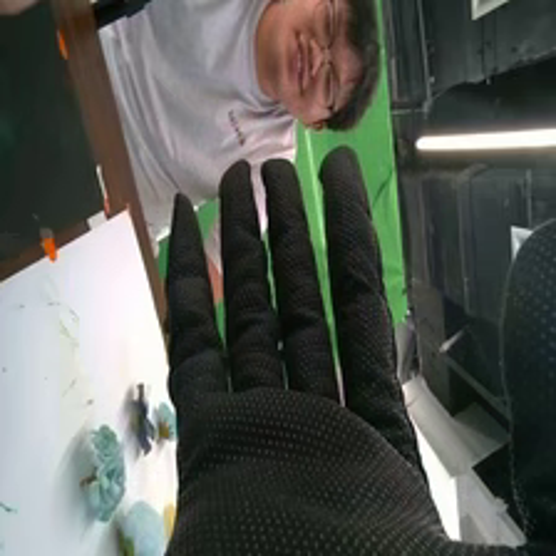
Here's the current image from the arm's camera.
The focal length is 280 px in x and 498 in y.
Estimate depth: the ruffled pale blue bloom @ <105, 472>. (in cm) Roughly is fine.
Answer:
The ruffled pale blue bloom @ <105, 472> sits about 23 cm away.
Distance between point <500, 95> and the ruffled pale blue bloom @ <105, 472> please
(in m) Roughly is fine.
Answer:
approx 2.38 m
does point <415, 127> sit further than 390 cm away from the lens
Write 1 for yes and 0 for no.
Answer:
0
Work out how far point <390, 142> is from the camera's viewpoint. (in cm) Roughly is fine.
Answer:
144 cm.
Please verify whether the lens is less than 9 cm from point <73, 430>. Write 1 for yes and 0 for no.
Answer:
0
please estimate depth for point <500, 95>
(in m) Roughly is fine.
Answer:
Close to 1.83 m.
